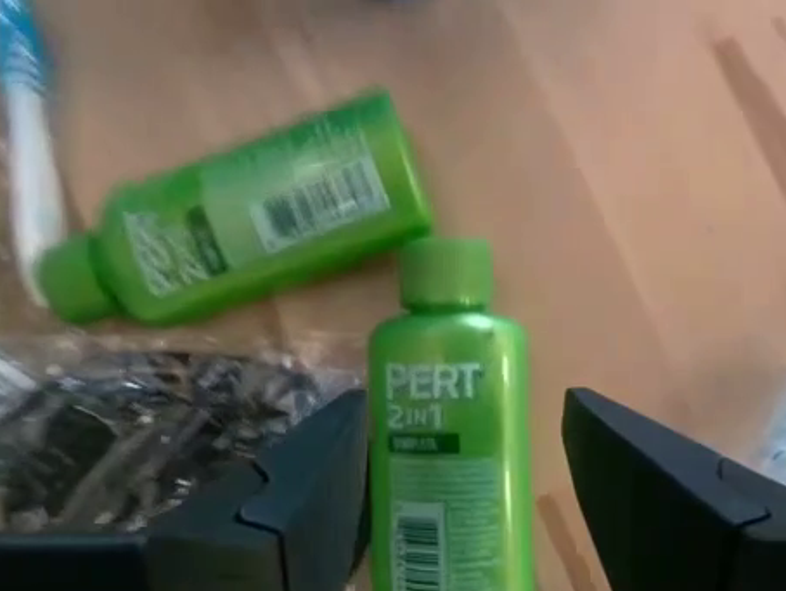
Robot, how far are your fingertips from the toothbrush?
approximately 0.155 m
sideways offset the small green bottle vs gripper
0.006 m to the left
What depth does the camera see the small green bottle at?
approximately 0.108 m
